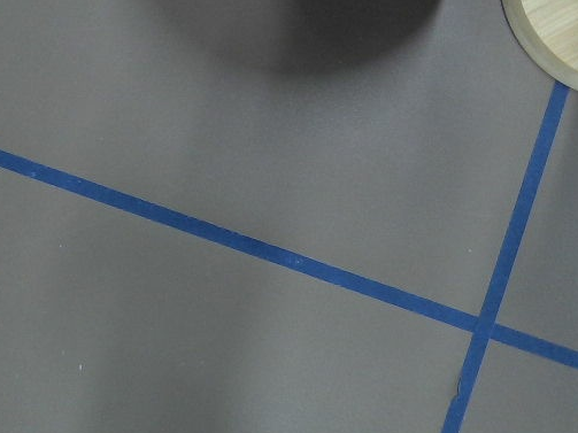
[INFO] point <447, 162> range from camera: 0.330 m.
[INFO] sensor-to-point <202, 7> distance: 0.325 m.
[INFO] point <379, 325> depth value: 0.324 m.
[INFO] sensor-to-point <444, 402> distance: 0.324 m.
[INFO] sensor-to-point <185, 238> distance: 0.319 m.
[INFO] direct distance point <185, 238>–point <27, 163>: 0.107 m.
